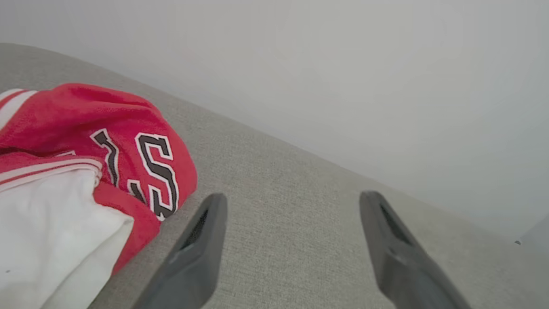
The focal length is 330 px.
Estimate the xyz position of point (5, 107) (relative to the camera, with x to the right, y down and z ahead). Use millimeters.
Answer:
(-162, -28, 207)

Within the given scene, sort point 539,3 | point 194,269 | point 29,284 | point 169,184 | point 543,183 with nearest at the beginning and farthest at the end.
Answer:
point 194,269, point 29,284, point 169,184, point 539,3, point 543,183

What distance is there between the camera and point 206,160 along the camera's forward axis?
350 millimetres

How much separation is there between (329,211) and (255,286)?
5.41 inches

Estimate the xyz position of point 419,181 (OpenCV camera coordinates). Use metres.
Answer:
(0.273, 0.052, 0.619)

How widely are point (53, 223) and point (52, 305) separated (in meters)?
0.042

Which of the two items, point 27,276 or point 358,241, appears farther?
point 358,241

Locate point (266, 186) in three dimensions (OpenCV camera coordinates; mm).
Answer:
(-9, 34, 352)

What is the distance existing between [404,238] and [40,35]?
0.644 m

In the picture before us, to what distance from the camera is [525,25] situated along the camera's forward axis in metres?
0.462

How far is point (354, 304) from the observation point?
0.273 meters

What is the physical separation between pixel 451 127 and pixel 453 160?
0.072 metres

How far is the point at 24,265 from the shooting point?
0.180 meters

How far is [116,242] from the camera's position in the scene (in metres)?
0.195

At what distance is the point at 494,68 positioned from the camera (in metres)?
0.497

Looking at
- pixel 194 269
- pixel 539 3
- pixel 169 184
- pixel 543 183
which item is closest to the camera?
pixel 194 269

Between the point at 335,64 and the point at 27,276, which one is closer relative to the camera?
the point at 27,276

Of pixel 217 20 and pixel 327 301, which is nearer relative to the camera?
pixel 327 301

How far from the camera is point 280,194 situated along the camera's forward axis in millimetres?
353

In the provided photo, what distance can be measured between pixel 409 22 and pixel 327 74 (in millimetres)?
137

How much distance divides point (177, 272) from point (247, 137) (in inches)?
13.79

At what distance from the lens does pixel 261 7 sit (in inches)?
18.48

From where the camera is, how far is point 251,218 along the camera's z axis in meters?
0.305
